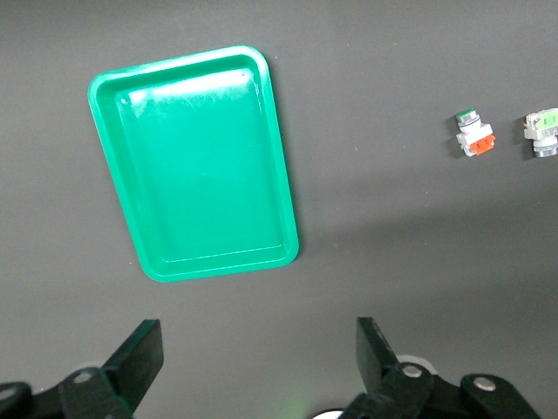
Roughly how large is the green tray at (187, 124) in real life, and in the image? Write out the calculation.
Physical span ≈ 33.2 cm
Opposite edges: (173, 58), (216, 274)
Span in the image = √((216 - 173)² + (274 - 58)²) = 220 px
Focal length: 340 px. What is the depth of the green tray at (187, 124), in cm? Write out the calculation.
Distance from the camera = focal length × physical span / span in the image = 340 × 33.2 / 220 = 51.3 cm
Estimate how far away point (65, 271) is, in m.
0.604
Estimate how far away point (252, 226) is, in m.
0.559
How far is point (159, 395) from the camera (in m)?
0.680
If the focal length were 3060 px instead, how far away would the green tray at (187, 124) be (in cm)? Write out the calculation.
Distance from the camera = focal length × physical span / span in the image = 3060 × 33.2 / 220 = 461.8 cm
